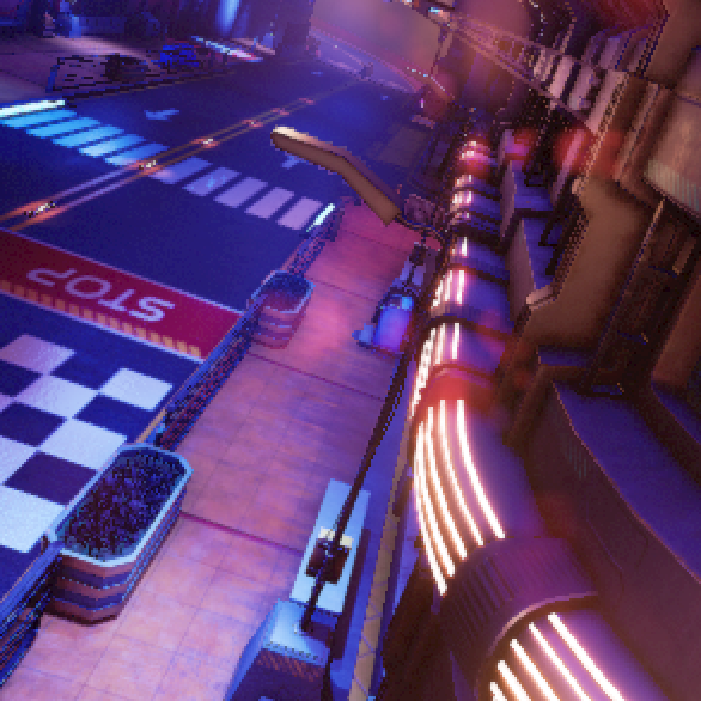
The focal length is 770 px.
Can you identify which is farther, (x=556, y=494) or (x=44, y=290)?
(x=44, y=290)

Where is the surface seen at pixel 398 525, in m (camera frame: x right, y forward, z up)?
(0.86, 12.75, -2.65)

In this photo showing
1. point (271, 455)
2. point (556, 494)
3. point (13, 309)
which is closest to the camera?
point (556, 494)

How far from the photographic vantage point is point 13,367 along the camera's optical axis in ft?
45.7

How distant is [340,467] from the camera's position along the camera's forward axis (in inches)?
541

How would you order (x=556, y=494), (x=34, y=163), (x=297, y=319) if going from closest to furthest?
1. (x=556, y=494)
2. (x=297, y=319)
3. (x=34, y=163)

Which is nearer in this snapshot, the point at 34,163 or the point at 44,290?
the point at 44,290

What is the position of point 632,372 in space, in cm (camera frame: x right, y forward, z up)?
(211, 553, -14)

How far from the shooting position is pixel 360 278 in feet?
71.5

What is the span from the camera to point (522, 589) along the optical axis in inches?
182

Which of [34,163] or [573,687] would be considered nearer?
[573,687]

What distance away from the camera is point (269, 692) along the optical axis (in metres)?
8.92

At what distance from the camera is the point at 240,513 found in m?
12.1

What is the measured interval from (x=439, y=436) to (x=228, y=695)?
470cm

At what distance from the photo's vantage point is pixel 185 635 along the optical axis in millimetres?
10004

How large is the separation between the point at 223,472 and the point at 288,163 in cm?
2079

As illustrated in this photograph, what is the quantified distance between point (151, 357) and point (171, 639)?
21.7ft

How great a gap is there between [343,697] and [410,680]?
2.86m

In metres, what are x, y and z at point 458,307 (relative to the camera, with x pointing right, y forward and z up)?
(1.20, 8.26, 0.51)

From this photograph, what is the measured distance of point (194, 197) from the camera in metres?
24.1

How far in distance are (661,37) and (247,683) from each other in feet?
24.8

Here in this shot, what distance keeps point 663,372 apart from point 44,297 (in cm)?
1362

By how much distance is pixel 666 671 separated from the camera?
14.1ft
